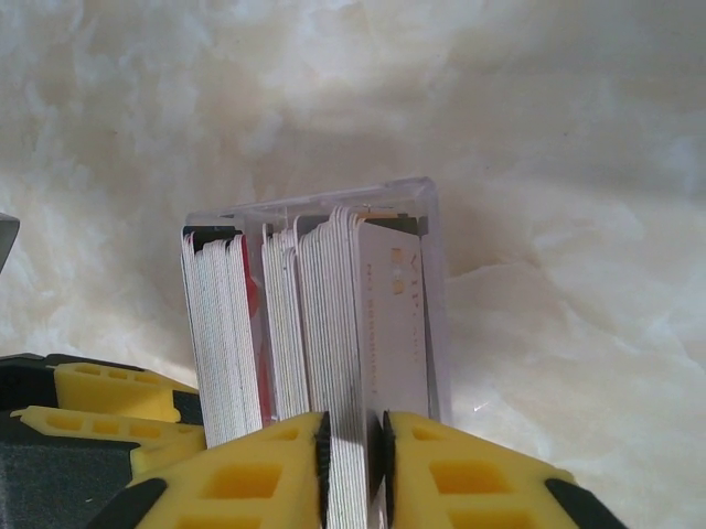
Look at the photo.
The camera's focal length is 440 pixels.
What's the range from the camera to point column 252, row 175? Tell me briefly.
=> Looks like 20 cm.
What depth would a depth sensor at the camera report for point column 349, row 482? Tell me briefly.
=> Close to 10 cm.
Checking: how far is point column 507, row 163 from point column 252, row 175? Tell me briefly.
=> ~11 cm
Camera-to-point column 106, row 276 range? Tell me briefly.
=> I'd say 25 cm.
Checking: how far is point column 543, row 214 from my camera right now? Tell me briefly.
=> Maybe 15 cm.
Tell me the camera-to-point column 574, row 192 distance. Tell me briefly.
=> Roughly 14 cm.
